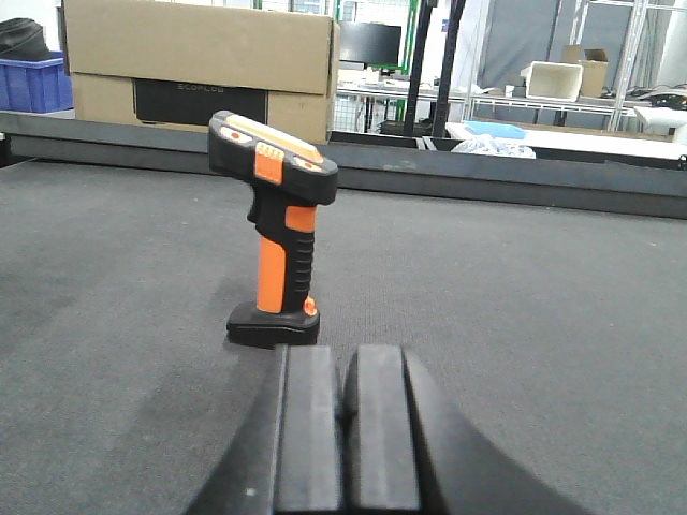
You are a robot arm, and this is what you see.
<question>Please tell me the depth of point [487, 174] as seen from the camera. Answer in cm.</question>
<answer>95.9</answer>
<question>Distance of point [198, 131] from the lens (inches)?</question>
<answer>38.1</answer>
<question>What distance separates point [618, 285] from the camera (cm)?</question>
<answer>63.0</answer>
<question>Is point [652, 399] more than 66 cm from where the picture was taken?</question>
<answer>No.</answer>
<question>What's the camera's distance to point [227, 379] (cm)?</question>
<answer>39.1</answer>
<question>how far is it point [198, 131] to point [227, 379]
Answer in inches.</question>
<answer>26.6</answer>
